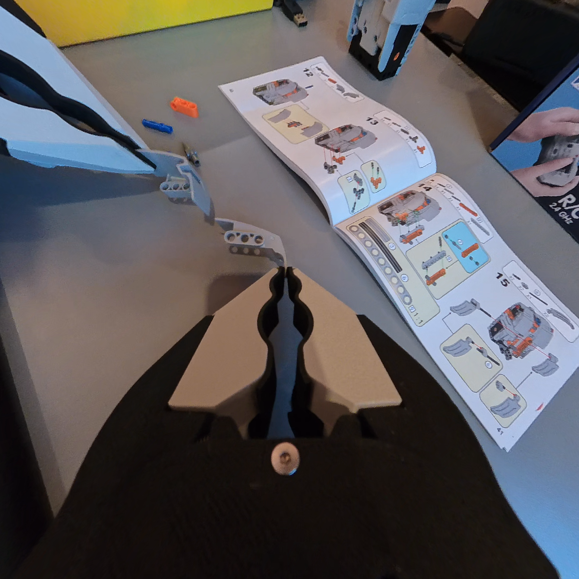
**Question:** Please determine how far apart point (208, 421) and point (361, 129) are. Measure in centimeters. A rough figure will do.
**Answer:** 25 centimeters.

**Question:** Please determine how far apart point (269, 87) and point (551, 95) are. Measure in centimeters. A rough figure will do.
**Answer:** 24 centimeters.

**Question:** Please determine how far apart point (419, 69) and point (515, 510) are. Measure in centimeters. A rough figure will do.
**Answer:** 41 centimeters.

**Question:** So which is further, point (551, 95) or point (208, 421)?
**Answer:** Point (551, 95).

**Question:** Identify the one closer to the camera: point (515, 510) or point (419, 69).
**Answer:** Point (515, 510).

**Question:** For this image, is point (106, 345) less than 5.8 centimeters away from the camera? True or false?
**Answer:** False.

